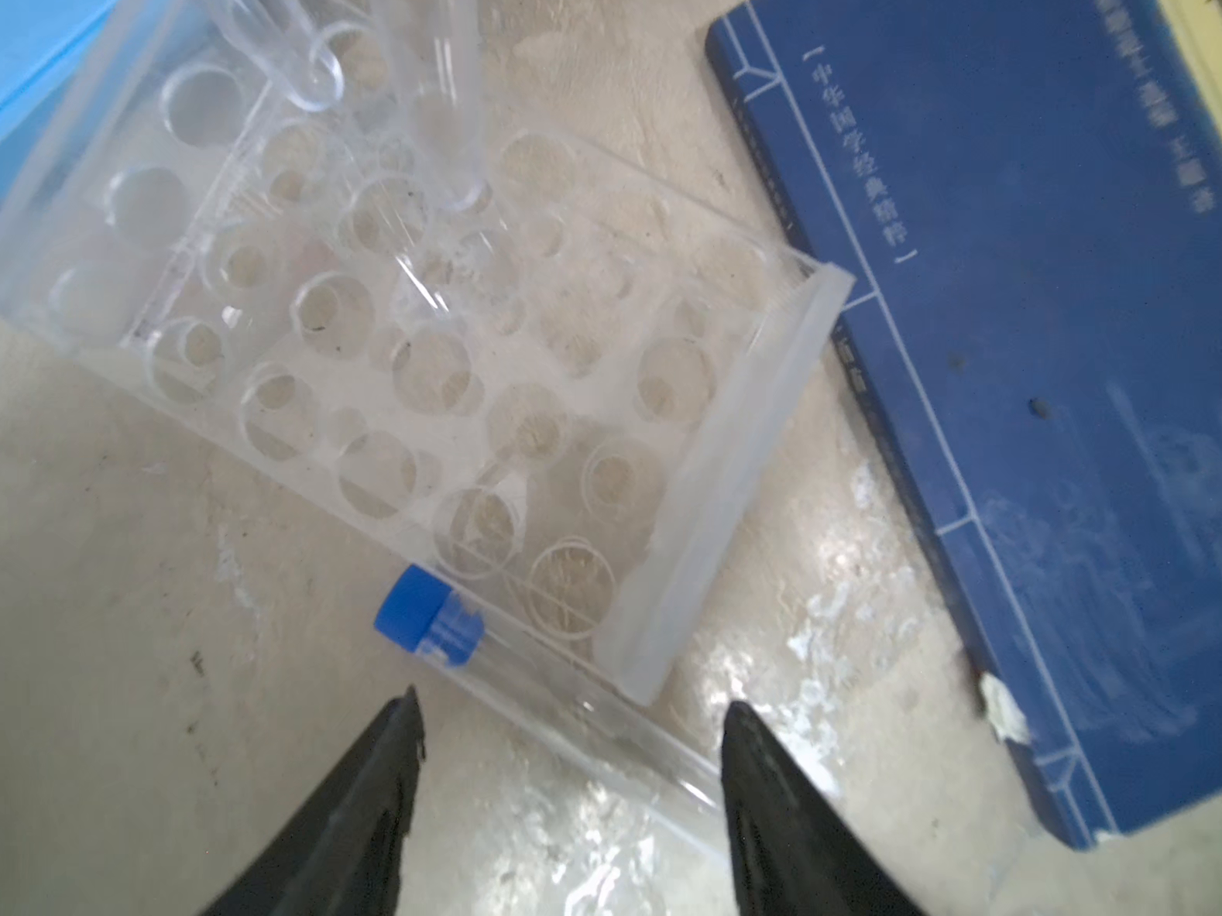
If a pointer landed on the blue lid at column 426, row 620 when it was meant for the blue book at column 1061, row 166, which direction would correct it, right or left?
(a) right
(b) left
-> a
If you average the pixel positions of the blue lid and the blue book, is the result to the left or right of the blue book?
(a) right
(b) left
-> b
